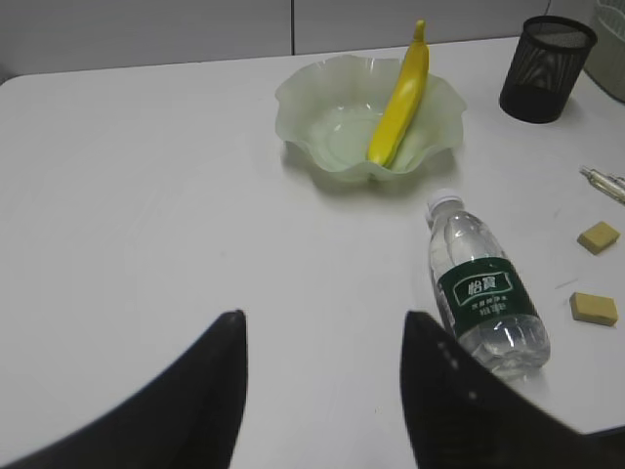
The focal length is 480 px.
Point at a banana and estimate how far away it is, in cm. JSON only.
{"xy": [404, 102], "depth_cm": 54.5}
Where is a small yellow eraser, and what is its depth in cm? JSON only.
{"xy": [589, 308], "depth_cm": 40.3}
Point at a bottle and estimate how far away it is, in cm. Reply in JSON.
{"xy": [482, 298], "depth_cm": 36.2}
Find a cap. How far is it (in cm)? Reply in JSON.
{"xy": [443, 195], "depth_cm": 45.6}
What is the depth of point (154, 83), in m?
0.647
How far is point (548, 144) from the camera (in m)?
0.571
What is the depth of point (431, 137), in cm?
54.6
